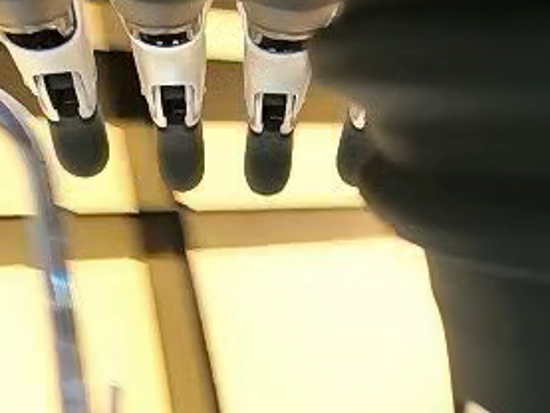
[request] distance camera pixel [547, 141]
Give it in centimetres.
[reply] ~6.6cm
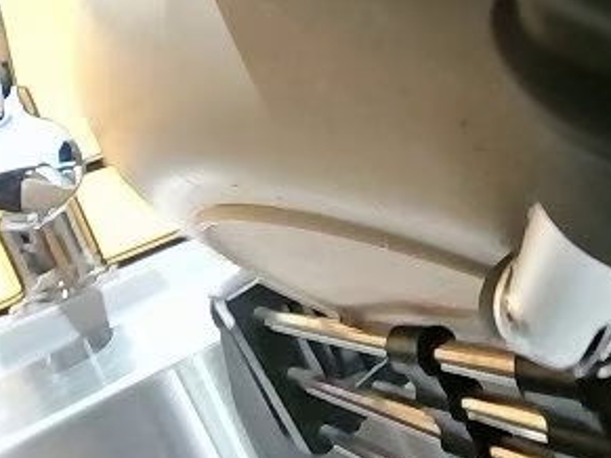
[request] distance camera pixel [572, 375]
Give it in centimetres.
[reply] ~10.4cm
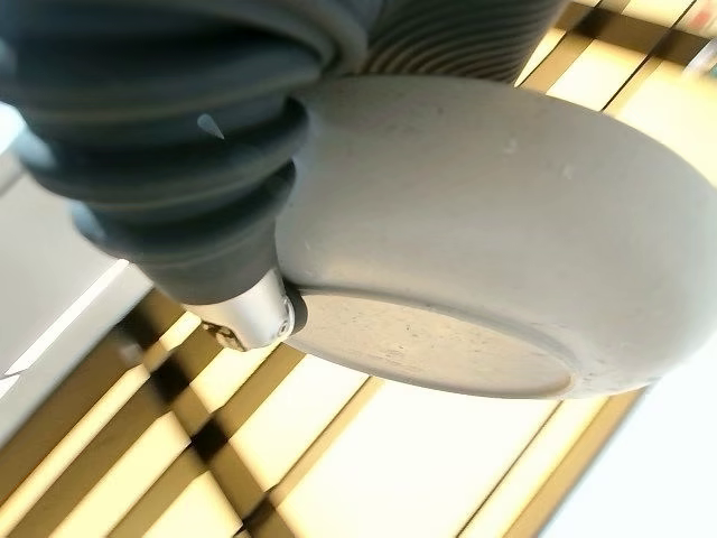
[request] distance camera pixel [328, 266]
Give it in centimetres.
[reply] ~10.7cm
